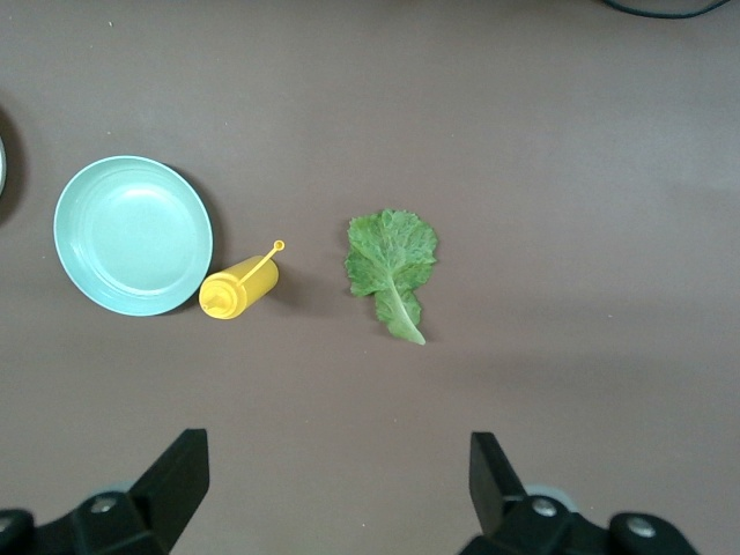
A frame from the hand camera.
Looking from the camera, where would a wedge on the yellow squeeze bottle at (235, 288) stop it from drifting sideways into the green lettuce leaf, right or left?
Right.
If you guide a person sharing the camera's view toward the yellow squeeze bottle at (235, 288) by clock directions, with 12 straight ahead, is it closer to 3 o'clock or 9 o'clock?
9 o'clock.
